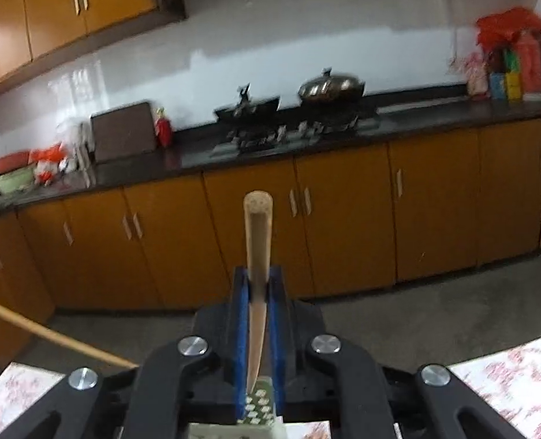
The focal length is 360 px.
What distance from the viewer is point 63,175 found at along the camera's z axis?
74.69 inches

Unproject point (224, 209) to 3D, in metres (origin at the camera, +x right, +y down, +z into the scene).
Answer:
(-0.193, -0.043, 1.477)

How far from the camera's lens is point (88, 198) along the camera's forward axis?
1513 mm

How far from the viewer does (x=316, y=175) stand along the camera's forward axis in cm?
139.0

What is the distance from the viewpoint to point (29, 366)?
1.418 m

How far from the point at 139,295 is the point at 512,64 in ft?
7.629

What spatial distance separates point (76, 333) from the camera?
1.690m

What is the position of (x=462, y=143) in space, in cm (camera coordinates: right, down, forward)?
(79.4, -29.5, 128.3)

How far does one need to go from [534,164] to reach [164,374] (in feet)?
5.687

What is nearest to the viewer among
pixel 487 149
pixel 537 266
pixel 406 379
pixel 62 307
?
pixel 406 379

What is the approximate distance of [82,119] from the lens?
1941 mm

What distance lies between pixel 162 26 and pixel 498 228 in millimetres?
2029

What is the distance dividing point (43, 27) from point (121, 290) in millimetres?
1474

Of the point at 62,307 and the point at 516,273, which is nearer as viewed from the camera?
the point at 516,273

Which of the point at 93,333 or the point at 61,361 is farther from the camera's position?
the point at 93,333

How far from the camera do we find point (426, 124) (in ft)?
4.257

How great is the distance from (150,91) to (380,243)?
1481 mm

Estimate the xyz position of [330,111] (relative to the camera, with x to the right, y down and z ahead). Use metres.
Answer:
(0.275, -0.485, 1.542)

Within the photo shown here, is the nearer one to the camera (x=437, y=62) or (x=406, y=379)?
(x=406, y=379)

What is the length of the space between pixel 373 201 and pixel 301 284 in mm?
495

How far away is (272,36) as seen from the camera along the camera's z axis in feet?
5.579

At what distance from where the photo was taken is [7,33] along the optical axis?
1.403 meters

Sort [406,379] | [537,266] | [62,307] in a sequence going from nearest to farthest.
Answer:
[406,379] → [537,266] → [62,307]
